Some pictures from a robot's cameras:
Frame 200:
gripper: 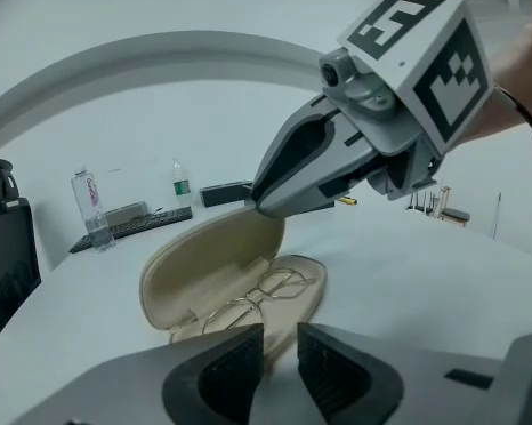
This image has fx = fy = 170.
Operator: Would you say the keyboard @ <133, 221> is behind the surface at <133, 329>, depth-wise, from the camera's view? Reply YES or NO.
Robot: YES
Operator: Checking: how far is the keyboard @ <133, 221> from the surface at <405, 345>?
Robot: Approx. 29.8 inches
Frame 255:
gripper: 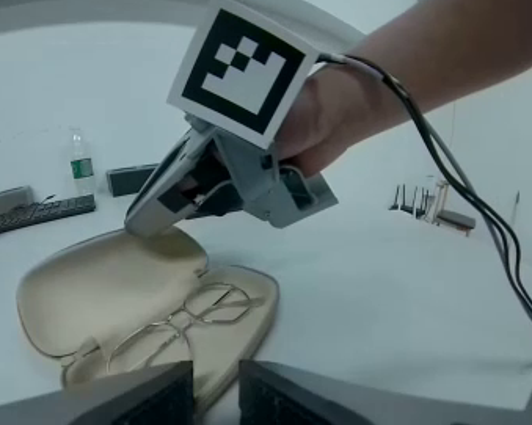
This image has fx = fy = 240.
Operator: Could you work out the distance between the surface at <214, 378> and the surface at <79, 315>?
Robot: Approx. 4.5 inches
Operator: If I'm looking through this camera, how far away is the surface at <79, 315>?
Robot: Approx. 5.2 inches
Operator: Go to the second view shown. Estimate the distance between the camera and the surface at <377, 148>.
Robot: Approx. 65.4 inches
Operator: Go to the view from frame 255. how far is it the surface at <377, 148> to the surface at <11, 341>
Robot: Approx. 76.0 inches
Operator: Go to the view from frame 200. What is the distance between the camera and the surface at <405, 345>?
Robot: Approx. 3.5 inches
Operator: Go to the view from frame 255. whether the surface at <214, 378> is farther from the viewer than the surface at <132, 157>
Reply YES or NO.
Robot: NO
